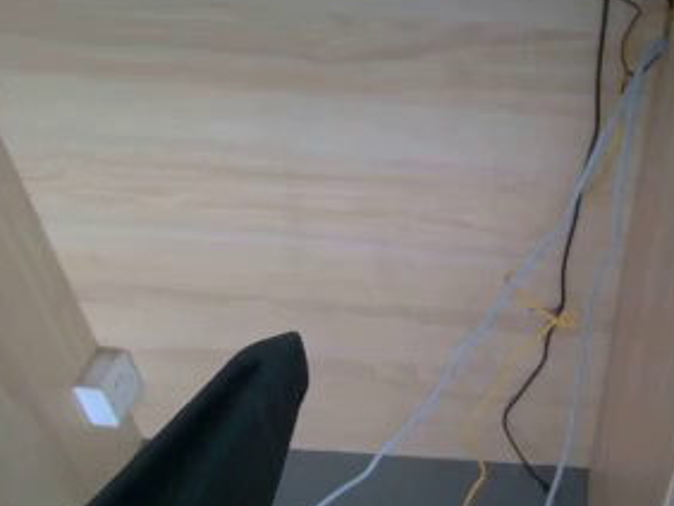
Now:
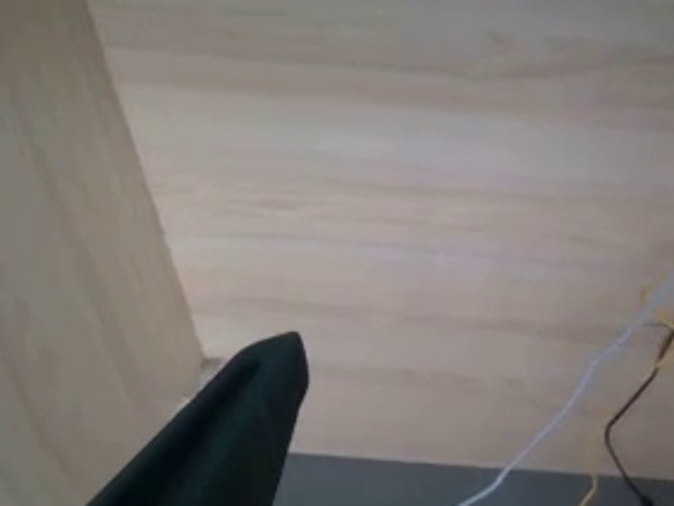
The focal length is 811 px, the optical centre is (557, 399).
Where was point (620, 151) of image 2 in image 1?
[479, 133]
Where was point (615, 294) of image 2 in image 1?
[494, 279]
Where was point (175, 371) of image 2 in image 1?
[60, 358]
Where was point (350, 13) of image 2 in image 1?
out of view
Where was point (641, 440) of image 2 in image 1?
[537, 426]
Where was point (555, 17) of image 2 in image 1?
out of view
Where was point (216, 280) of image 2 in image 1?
[98, 267]
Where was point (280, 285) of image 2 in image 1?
[162, 271]
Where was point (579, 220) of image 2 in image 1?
[448, 204]
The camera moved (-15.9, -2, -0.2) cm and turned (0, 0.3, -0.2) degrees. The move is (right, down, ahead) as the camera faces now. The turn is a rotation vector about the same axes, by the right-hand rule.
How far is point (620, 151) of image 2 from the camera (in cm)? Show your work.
In image 1: (479, 133)
Lens distortion: small
Without the rotation = (479, 133) rotated by (0, -0.3, 0.2) degrees = (476, 133)
Disparity in x = 476 − 620 = -144 px
Pixels from centre = 476 − 557 = -81 px
Depth = (focal length × move right − pixels from centre × move ahead) / disparity = (811 × (-15.9) − (-81) × (-0.2)) / (-144) = (-12894.9 − 16.2) / (-144) = -12911.1 / (-144) = 89.7 cm
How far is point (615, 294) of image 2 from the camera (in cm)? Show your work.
In image 1: (494, 279)
Lens distortion: small
Without the rotation = (494, 279) rotated by (0, -0.3, 0.2) degrees = (490, 279)
Disparity in x = 490 − 615 = -125 px
Pixels from centre = 490 − 557 = -67 px
Depth = (focal length × move right − pixels from centre × move ahead) / disparity = (811 × (-15.9) − (-67) × (-0.2)) / (-125) = (-12894.9 − 13.4) / (-125) = -12908.3 / (-125) = 103.3 cm
